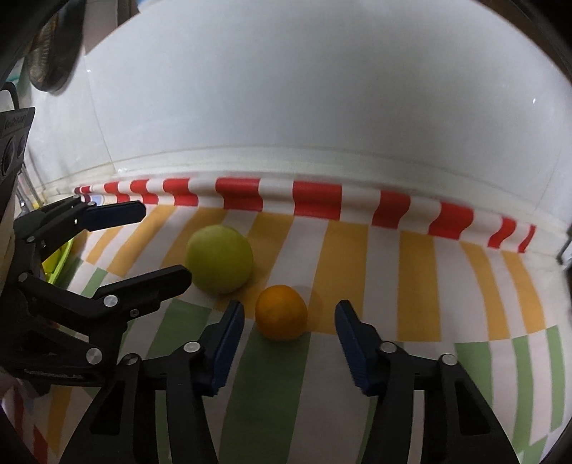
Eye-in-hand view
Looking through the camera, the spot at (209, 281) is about 13.7 centimetres away.
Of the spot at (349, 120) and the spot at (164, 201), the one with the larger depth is the spot at (164, 201).
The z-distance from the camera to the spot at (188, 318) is 14.0 centimetres.
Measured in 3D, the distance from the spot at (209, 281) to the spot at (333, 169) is 13.9 centimetres.
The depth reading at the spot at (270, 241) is 18.9 centimetres.
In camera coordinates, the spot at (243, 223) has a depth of 20.7 centimetres.
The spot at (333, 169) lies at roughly 18.6 centimetres from the camera.
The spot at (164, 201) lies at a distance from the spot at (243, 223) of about 12.0 centimetres.
